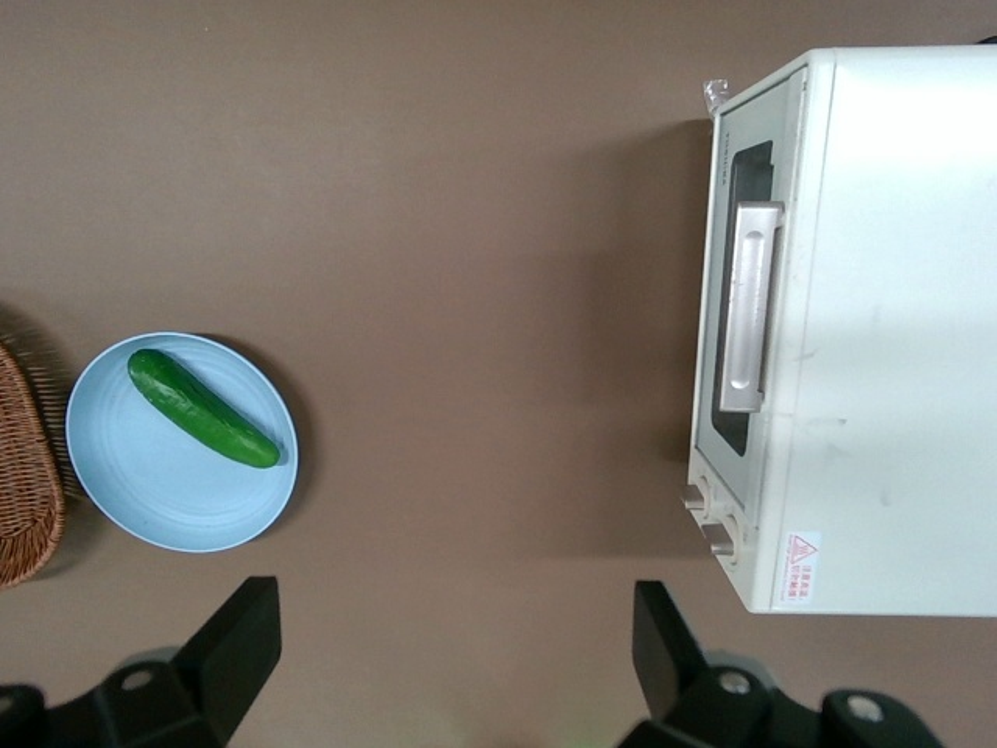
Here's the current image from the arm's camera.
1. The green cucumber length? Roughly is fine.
158 mm.
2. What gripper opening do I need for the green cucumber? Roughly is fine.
42 mm.
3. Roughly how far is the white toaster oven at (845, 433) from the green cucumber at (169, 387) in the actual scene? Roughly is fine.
550 mm.
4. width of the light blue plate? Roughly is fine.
221 mm.
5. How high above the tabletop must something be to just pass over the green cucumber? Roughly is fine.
40 mm.
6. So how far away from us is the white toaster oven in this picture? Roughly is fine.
375 mm.
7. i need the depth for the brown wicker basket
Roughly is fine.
592 mm.
